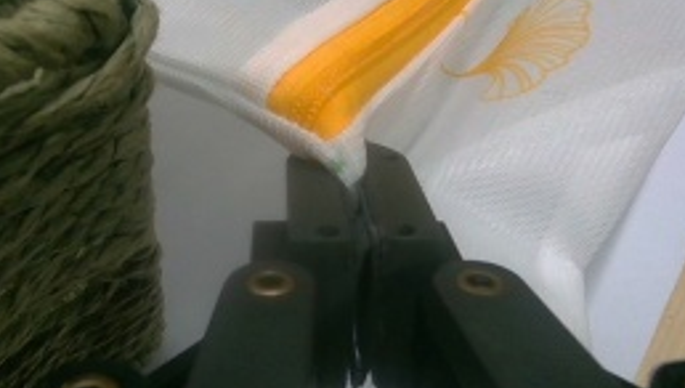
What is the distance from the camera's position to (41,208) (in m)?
0.069

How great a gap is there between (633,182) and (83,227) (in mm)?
207

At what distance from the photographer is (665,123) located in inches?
9.54

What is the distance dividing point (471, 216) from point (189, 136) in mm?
100

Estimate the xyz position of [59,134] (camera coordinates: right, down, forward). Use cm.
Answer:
(-3.1, -0.7, 6.1)

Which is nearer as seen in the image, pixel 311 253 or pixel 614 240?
pixel 311 253

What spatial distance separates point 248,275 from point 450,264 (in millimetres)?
26

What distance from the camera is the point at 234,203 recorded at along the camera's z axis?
19.2cm

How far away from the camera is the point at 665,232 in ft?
0.774

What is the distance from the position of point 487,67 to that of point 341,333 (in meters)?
0.174

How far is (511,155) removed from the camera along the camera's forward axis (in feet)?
0.690

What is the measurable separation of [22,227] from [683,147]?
0.902ft

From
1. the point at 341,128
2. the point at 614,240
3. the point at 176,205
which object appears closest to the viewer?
the point at 341,128

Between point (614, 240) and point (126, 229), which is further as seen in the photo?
point (614, 240)

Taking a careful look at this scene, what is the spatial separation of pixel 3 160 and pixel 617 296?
0.206 m

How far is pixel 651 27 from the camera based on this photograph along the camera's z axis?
263 mm

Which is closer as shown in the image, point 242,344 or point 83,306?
point 242,344

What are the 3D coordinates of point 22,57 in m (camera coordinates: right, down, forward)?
(-0.029, -0.012, 0.049)

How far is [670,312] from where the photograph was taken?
0.231 metres

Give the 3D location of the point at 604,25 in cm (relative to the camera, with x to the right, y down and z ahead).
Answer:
(11.3, -7.4, 25.8)

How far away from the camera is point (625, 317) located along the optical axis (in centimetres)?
20.9

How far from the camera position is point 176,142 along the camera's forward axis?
19.9cm

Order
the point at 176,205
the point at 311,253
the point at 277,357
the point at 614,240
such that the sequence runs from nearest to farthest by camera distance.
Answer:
the point at 277,357
the point at 311,253
the point at 176,205
the point at 614,240
